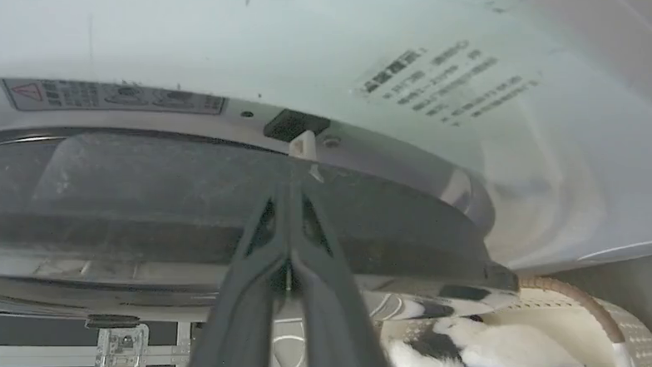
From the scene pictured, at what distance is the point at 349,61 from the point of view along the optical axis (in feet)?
0.33

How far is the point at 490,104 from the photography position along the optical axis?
12.0cm

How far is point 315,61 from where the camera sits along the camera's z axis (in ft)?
0.33

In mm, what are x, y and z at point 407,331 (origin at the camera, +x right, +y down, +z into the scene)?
(105, 191, 551)

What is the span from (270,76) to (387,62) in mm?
29

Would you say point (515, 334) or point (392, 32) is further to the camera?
point (515, 334)

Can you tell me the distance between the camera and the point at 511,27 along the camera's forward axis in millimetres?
95

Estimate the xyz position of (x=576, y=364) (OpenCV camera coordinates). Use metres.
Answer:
(0.253, 0.182, 0.442)

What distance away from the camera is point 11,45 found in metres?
0.09

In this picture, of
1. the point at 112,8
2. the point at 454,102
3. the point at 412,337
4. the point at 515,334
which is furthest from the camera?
the point at 412,337

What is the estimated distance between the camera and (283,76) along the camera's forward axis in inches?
4.10

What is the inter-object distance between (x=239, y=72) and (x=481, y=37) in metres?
0.06

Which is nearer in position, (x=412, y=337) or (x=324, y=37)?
(x=324, y=37)

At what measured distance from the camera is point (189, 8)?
82 mm

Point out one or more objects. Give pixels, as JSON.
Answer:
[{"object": "small white catch", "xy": [303, 144]}]

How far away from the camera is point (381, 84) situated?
11.0 cm

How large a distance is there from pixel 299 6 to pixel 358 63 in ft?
0.08
